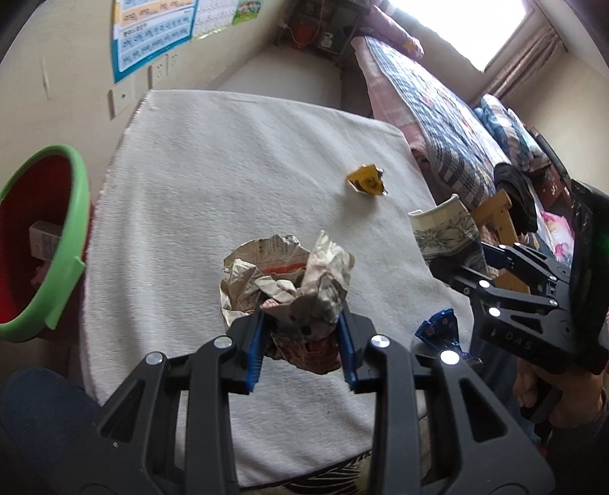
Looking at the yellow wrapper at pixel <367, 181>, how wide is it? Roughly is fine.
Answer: I'd estimate 5 centimetres.
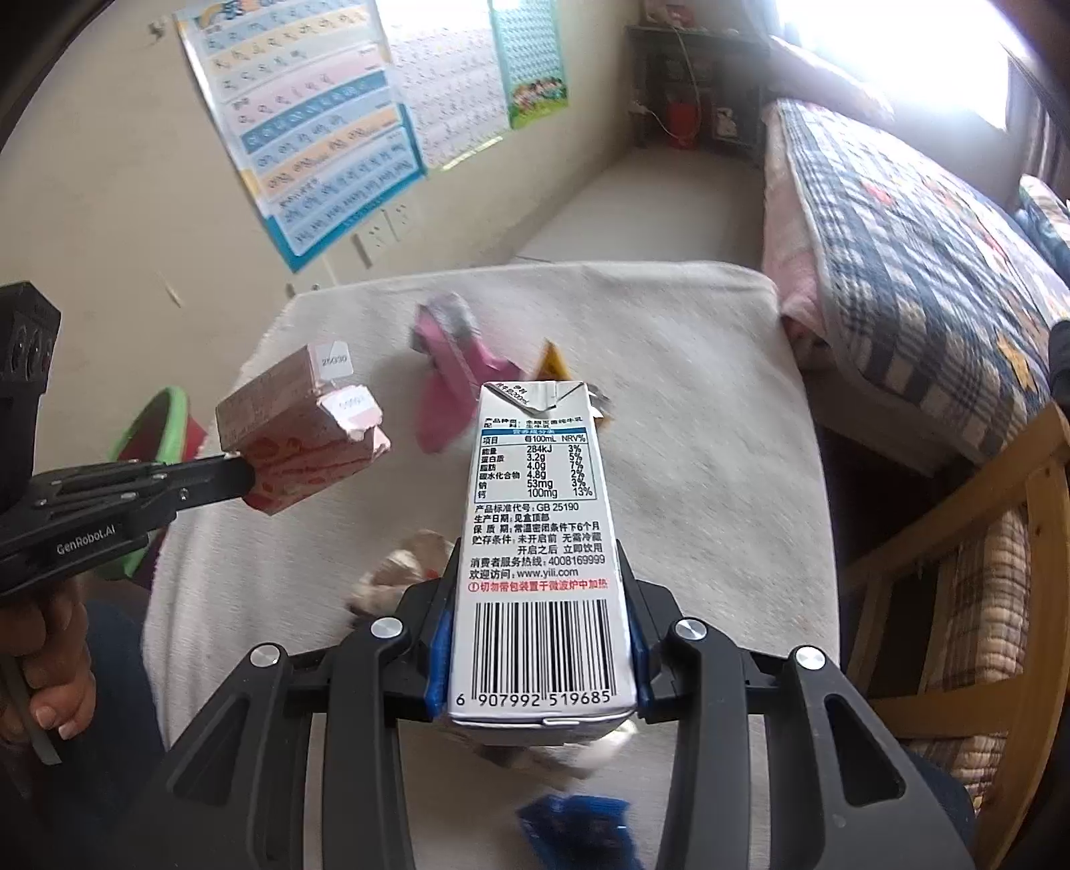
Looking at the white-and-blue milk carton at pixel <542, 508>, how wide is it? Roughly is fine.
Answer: I'd estimate 4 centimetres.
